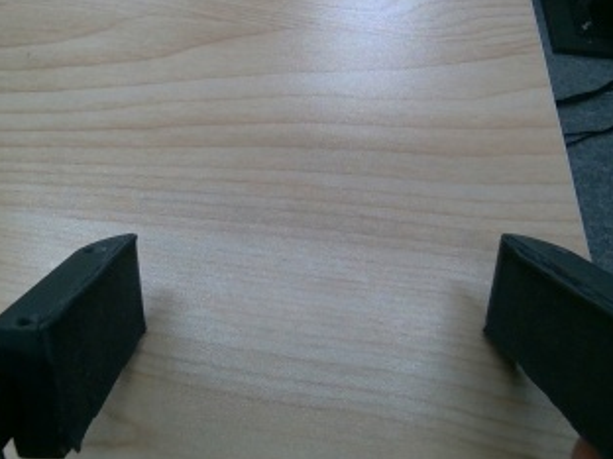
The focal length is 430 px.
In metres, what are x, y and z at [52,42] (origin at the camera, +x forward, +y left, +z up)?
(0.147, 0.091, 0.067)

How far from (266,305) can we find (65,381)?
2.04 inches

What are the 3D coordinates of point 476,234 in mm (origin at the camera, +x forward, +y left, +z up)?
(118, -46, -1)

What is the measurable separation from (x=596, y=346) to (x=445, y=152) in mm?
78

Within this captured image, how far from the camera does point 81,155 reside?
12.4 centimetres

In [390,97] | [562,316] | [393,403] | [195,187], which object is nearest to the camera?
[562,316]

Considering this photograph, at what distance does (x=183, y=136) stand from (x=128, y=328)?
0.224 ft

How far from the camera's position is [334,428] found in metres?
0.093

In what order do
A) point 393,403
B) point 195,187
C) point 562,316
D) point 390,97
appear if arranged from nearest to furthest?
point 562,316
point 393,403
point 195,187
point 390,97

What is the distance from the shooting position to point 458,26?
0.524 ft

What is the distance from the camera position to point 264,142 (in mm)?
130

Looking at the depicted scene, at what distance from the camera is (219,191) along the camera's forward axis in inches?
4.75

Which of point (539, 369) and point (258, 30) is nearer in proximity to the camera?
point (539, 369)

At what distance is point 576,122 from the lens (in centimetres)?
119.3

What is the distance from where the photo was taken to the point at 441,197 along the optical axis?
0.124 m

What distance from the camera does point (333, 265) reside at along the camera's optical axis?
112mm

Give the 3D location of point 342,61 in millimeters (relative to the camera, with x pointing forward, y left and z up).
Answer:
(148, -12, 58)

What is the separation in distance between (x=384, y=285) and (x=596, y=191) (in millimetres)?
1198

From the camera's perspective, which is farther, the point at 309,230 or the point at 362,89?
the point at 362,89

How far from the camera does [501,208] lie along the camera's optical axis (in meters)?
0.123

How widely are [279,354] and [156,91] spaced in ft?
0.309

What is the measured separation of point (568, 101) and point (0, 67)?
1.404 m

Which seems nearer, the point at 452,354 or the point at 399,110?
the point at 452,354
